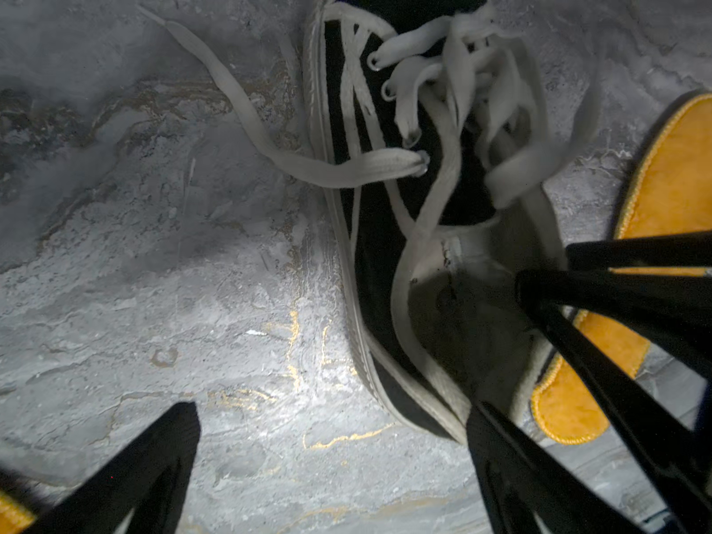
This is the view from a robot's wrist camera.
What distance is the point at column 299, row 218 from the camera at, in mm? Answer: 170 mm
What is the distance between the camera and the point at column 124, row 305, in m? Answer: 0.157 m
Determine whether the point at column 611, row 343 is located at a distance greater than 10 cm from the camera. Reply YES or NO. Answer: YES
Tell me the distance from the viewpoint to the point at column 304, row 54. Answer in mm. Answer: 159 mm
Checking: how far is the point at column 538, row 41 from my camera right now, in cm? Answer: 18.5 cm
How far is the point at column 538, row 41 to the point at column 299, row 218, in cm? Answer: 17.8 cm
